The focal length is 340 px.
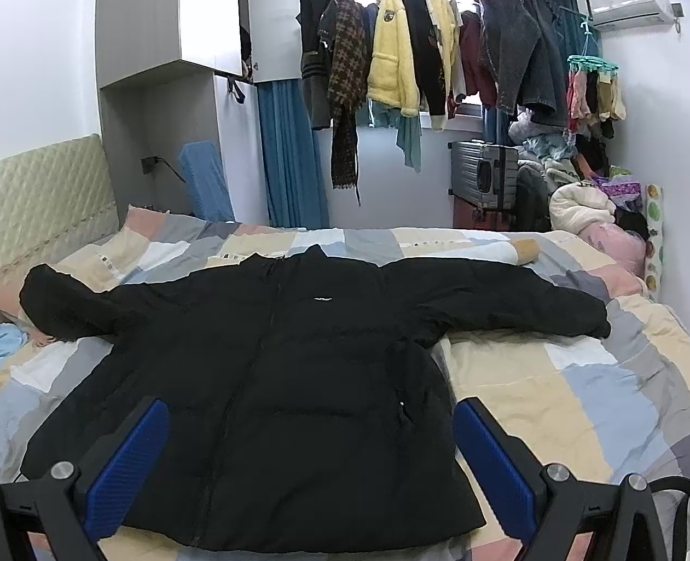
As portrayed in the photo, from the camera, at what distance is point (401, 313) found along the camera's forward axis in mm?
575

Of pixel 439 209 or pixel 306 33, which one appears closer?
pixel 306 33

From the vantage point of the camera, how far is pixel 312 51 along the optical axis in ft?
4.576

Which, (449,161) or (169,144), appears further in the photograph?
(449,161)

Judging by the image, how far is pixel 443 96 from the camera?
1215mm

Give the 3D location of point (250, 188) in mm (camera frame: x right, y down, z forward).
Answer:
(-578, -583, 2007)

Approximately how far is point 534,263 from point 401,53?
1.001m

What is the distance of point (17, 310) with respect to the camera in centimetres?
59.9

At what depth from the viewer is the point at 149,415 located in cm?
8.7

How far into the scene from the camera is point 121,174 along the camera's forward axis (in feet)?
4.284

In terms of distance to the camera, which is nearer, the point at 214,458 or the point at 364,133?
the point at 214,458

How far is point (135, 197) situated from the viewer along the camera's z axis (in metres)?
1.429

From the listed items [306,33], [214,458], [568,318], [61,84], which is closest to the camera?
[214,458]

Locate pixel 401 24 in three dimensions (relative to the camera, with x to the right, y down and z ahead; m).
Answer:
(0.277, -1.101, 1.132)

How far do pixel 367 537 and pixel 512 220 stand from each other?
2080 millimetres

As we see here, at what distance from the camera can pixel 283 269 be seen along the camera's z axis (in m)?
0.766

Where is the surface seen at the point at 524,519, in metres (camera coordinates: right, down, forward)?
(0.046, 0.056, 0.058)

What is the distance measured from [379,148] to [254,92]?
0.971 metres

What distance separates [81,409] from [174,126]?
5.192 ft

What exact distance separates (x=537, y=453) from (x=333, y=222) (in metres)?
2.366

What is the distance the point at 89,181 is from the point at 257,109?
1.335 metres

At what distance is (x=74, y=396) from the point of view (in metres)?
0.370

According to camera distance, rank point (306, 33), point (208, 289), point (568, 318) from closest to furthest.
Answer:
1. point (568, 318)
2. point (208, 289)
3. point (306, 33)
